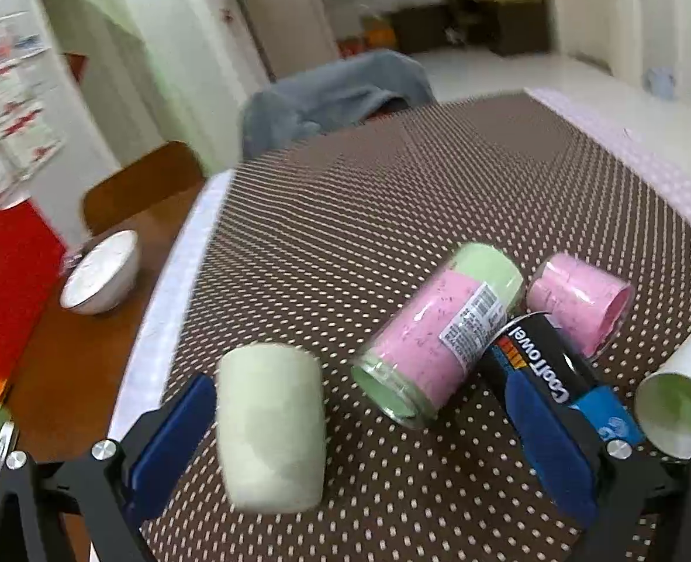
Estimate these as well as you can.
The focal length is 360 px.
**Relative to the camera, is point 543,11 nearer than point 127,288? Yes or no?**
No

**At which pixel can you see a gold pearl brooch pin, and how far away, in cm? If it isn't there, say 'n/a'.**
n/a

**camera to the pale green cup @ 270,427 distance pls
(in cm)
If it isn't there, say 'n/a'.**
20.8 centimeters

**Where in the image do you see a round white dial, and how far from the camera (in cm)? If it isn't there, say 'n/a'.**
n/a

